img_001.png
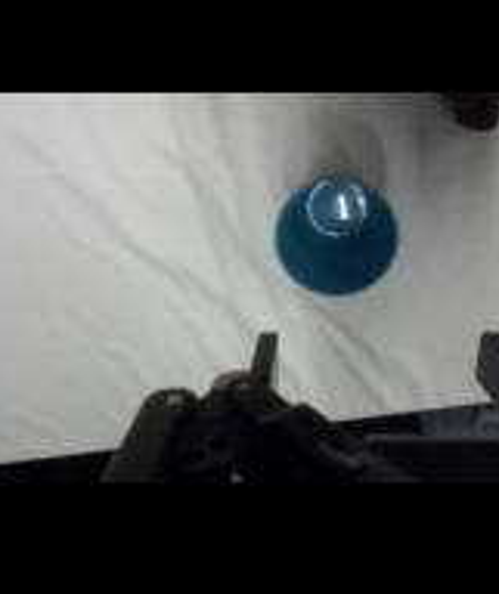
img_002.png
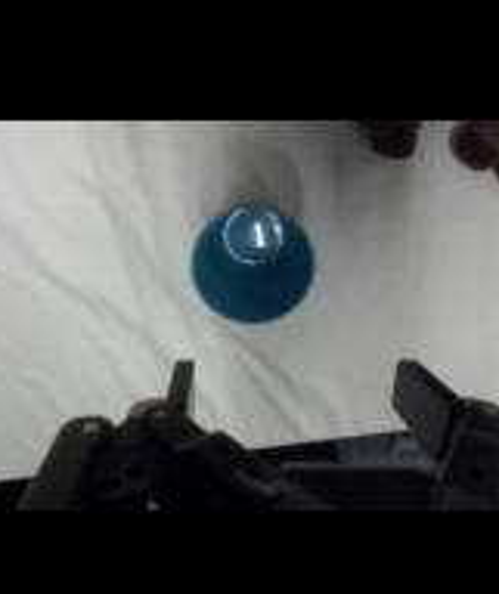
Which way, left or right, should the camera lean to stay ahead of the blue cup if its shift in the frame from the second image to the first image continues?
Right.
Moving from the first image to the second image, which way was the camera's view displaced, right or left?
Right.
